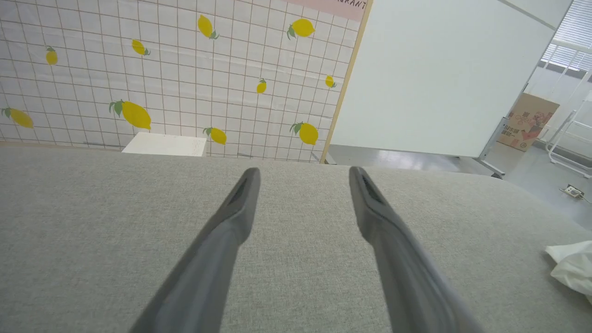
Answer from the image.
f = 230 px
I'm trying to tell which is farther from the camera, the surface at <540, 231> or the surface at <51, 260>. The surface at <540, 231>.
Measure the straight-line distance from the surface at <51, 260> to the surface at <269, 52>. 67.4cm.
Work out whether the surface at <415, 27> or the surface at <511, 133> is the more distant one. The surface at <511, 133>.
Measure the surface at <415, 27> to the surface at <99, 69>, straight line. 111.4cm.
Could you estimate how far the surface at <269, 52> is from the camera? 69.2cm.
